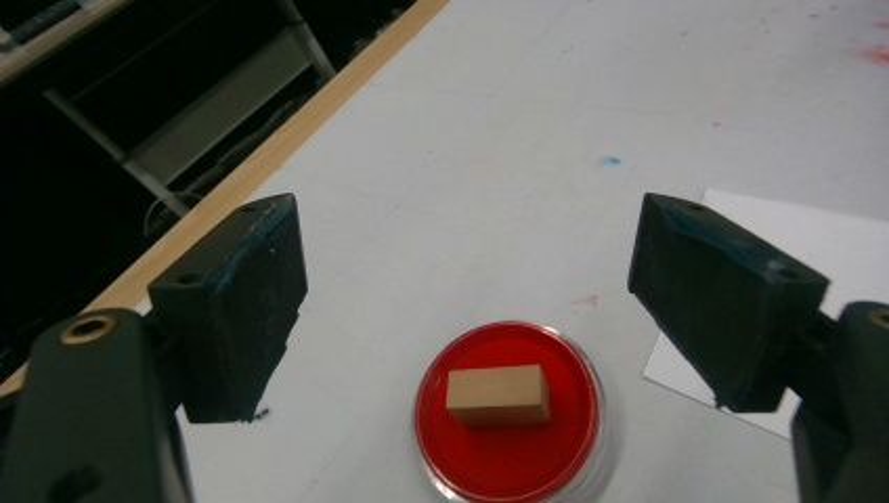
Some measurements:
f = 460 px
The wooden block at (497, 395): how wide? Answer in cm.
Around 2.3 cm across.
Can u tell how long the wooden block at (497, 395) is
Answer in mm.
About 37 mm, I think.
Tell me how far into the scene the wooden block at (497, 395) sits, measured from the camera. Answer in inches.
I'd estimate 6.4 in.
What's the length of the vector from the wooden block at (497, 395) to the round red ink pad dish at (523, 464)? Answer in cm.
Around 2.9 cm, point to point.
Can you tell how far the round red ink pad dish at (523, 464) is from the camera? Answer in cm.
Estimated at 16.8 cm.
